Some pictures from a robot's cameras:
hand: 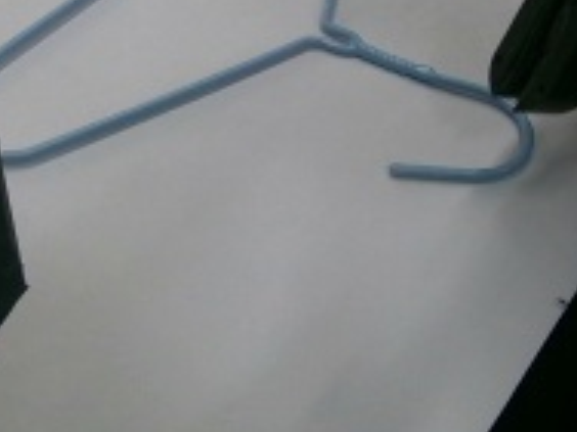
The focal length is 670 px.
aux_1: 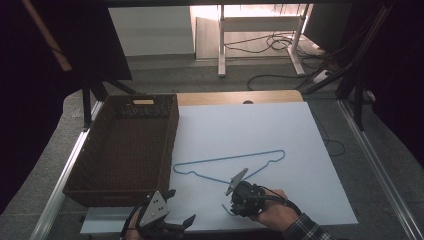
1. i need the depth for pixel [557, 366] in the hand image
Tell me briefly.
Around 8.3 inches.
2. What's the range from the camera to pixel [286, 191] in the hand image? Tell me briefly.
The depth is 9.2 inches.
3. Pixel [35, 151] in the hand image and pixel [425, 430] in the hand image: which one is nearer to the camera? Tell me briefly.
Pixel [425, 430] in the hand image, I think.
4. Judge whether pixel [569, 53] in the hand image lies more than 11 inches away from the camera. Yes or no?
No.
